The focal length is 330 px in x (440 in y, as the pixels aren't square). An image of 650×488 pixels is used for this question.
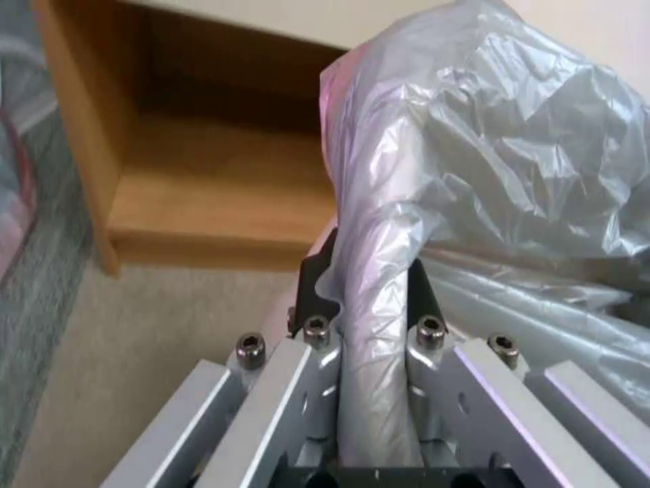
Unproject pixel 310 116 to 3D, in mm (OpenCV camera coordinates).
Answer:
(-29, -181, 628)

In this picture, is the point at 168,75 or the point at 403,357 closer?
the point at 403,357

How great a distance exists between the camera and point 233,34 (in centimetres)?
58.2

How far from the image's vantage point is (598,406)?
0.229 ft

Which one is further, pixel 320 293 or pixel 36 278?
pixel 36 278

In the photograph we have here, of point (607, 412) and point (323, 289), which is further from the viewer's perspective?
point (323, 289)

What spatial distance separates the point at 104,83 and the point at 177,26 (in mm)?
237

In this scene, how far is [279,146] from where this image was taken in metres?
0.560

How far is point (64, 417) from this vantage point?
13.50 inches

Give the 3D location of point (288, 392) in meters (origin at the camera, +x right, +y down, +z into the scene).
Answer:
(-0.008, 0.025, 0.074)

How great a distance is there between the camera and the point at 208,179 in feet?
1.568

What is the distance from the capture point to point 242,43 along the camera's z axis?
0.591 m

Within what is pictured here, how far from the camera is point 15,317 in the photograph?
0.379 m

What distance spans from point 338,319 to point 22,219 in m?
0.496

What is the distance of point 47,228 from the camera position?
44.5 cm

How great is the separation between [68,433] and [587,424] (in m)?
0.433

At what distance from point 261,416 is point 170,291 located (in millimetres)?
424
